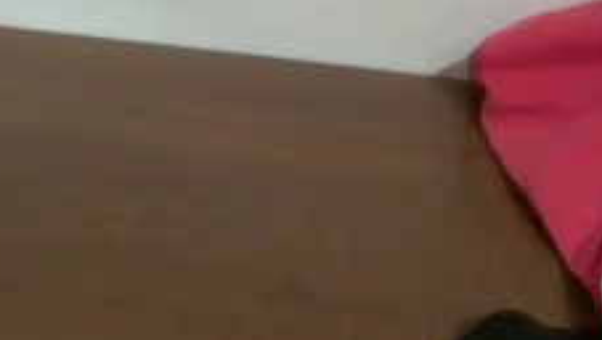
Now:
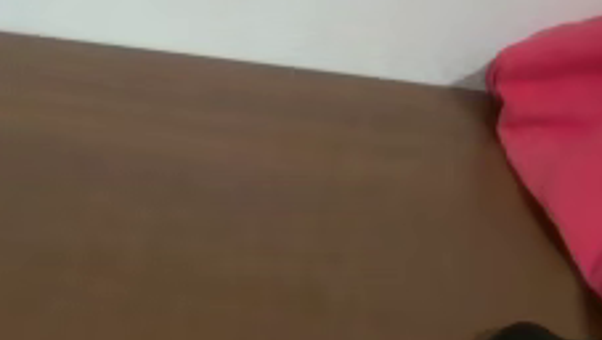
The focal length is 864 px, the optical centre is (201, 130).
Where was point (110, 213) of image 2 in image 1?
[94, 206]
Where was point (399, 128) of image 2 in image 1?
[383, 118]
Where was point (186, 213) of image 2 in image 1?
[171, 205]
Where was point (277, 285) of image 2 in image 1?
[261, 276]
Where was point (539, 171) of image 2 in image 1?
[523, 159]
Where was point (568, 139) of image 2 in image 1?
[552, 127]
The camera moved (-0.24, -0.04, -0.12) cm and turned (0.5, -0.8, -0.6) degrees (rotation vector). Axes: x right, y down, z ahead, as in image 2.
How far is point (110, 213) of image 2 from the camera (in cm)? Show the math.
In image 1: (94, 206)
Lens distortion: small
With the camera's turn undone = (94, 206) rotated by (-0.5, 0.8, 0.6) degrees = (105, 212)
Disparity in x = 105 − 110 = -5 px, too small to triangulate
Estimated depth ≈ 45.4 cm
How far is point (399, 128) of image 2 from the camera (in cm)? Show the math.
In image 1: (383, 118)
Lens distortion: small
With the camera's turn undone = (383, 118) rotated by (-0.5, 0.8, 0.6) degrees = (396, 127)
Disparity in x = 396 − 399 = -3 px, too small to triangulate
Estimated depth ≈ 55.4 cm
